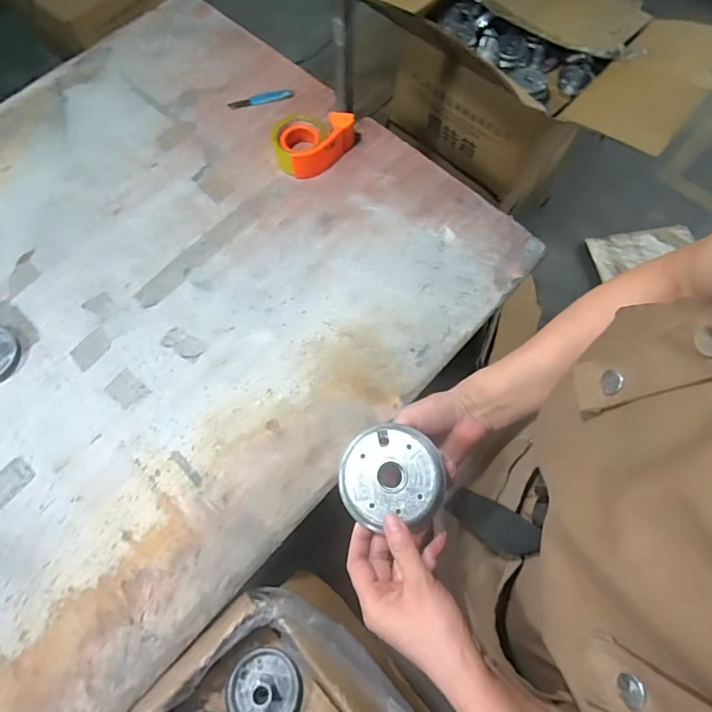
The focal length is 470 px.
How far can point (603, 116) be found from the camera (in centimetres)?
98.9

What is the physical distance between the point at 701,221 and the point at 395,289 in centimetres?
171.1

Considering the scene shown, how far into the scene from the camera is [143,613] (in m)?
0.633

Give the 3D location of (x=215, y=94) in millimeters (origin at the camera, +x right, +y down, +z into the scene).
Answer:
(-307, -572, 983)

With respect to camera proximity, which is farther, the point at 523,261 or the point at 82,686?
the point at 523,261

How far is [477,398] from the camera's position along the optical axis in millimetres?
464

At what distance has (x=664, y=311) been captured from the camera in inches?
10.29

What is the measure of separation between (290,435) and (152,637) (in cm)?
30.9

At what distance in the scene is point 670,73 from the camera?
994mm

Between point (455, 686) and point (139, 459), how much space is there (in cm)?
53.8

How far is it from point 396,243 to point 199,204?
0.375 meters

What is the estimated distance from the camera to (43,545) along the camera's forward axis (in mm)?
658

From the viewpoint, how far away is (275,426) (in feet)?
2.332

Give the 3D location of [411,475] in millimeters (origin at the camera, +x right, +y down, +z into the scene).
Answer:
(47, 99, 406)

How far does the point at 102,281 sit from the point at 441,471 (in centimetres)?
68.9

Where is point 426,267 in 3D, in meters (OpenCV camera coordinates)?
(0.121, -0.157, 0.809)

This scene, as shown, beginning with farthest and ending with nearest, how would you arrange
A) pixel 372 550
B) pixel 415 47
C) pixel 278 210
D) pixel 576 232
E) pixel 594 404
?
pixel 576 232 > pixel 415 47 > pixel 278 210 > pixel 372 550 > pixel 594 404

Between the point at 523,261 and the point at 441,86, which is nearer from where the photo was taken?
the point at 523,261

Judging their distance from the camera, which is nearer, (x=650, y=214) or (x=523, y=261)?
(x=523, y=261)

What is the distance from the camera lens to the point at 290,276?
802 millimetres

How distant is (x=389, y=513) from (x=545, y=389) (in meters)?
0.187

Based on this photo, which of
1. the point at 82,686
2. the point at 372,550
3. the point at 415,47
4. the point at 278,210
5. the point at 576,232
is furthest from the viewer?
the point at 576,232

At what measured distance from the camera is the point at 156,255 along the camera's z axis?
0.805 metres
